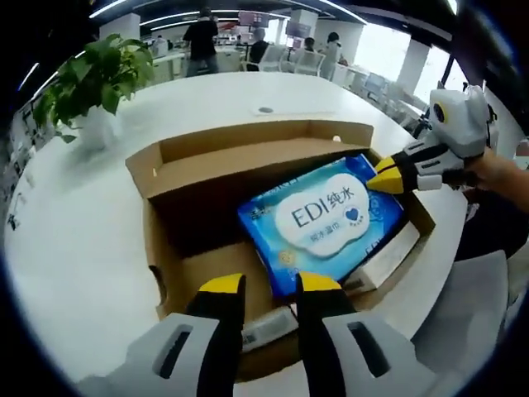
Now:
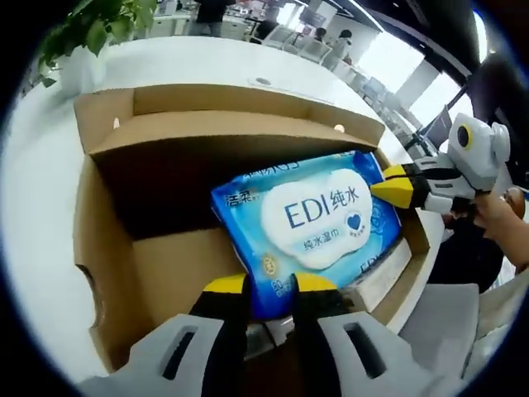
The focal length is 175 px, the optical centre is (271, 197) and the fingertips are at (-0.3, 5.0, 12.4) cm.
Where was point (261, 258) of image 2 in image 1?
[278, 253]
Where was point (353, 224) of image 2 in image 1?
[351, 216]
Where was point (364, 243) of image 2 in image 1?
[365, 230]
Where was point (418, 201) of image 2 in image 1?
[412, 184]
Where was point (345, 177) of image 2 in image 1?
[340, 180]
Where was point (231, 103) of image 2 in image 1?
[242, 139]
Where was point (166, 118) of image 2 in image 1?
[192, 163]
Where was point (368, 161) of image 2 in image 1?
[359, 162]
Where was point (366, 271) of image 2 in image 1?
[371, 254]
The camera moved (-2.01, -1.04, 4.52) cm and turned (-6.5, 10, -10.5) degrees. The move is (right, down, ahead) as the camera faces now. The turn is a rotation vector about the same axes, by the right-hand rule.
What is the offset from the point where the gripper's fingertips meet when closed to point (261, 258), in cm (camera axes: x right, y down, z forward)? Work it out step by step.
Same point in image 1: (278, 253)
Lens distortion: small
Without the rotation = (278, 253) rotated by (6.5, -10, 10.5) degrees = (239, 230)
Shift in y = 230 − 258 = -28 px
Pixels from centre = 230 − 197 = 33 px
Depth = (focal length × move down − pixels from centre × move ahead) ÷ shift = (175 × (-1.04) − 33 × 4.52) ÷ (-28) = (-182 − 149.16) ÷ (-28) = -331.16 ÷ (-28) = 11.8 cm
Right of the camera ≈ -0.7 cm
Down from the camera ≈ 4.3 cm
Offset = (right, down, depth) − fingertips = (-0.7, 4.3, 11.8) − (-0.3, 5.0, 12.4) = (-0.4, -0.7, -0.6) cm
Between the fingers? yes
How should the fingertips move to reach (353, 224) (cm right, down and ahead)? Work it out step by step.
Same point in image 1: (351, 216)
Lens distortion: small
Without the rotation = (351, 216) rotated by (6.5, -10, 10.5) degrees = (313, 206)
Shift in x = 313 − 353 = -40 px
Pixels from centre = 313 − 271 = 42 px
Depth = (focal length × move right − pixels from centre × move ahead) ÷ shift = (175 × (-2.01) − 42 × 4.52) ÷ (-40) = (-351.75 − 189.84) ÷ (-40) = -541.59 ÷ (-40) = 13.5 cm
Right of the camera ≈ 6.9 cm
Down from the camera ≈ 2.3 cm
Offset = (right, down, depth) − fingertips = (6.9, 2.3, 13.5) − (-0.3, 5.0, 12.4) = (7.2, -2.7, 1.1) cm
Between the fingers? no
